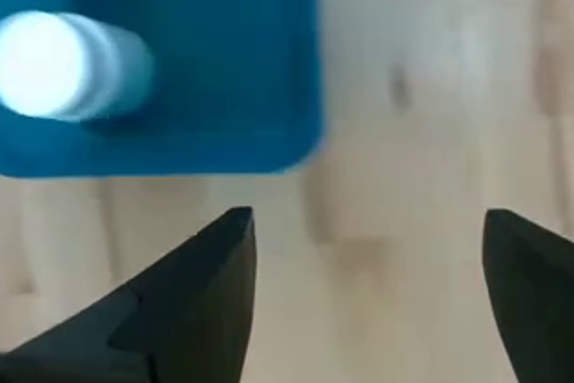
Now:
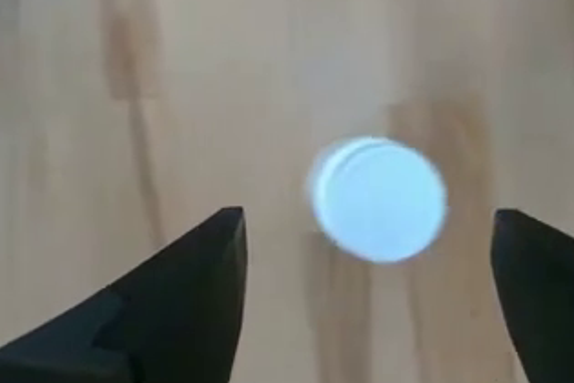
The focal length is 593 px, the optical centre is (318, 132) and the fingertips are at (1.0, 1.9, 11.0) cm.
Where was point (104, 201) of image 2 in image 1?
[525, 203]
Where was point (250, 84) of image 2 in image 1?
out of view
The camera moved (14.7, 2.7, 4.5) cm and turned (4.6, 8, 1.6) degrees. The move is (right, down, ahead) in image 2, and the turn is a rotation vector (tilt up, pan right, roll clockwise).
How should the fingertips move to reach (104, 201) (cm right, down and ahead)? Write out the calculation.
Match in image 1: (525, 203)
Lens distortion: small
Corrected for the turn = (525, 203) rotated by (-4.6, -8, -1.6) degrees = (440, 244)
Disparity in x = 440 - 104 = 336 px
Pixels from centre = 440 - 318 = 122 px
Depth = (focal length × move right - pixels from centre × move ahead) / disparity = (593 × 14.7 - 122 × 4.5) / 336 = (8717.1 - 549) / 336 = 8168.1 / 336 = 24.3 cm
Right of the camera = (x - centre x) × depth / focal length = (104 - 318) × 24.3 / 593 = -8.8 cm
Down from the camera = (y - centre y) × depth / focal length = (201 - 132) × 24.3 / 593 = 2.8 cm
From the fingertips = (right, down, depth) - fingertips = (-8.8, 2.8, 24.3) - (1.0, 1.9, 11.0) = (-9.8, 0.9, 13.3) cm
Between the fingers? no
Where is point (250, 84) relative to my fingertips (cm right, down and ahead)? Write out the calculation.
Match in image 1: out of view, so can't triangulate
Depth by eye ≈ 24.7 cm
Right of the camera = (x - centre x) × depth / focal length = (250 - 318) × 24.7 / 593 = -2.8 cm
Down from the camera = (y - centre y) × depth / focal length = (84 - 132) × 24.7 / 593 = -2.0 cm
From the fingertips = (right, down, depth) - fingertips = (-2.8, -2.0, 24.7) - (1.0, 1.9, 11.0) = (-3.8, -3.9, 13.7) cm
Between the fingers? no
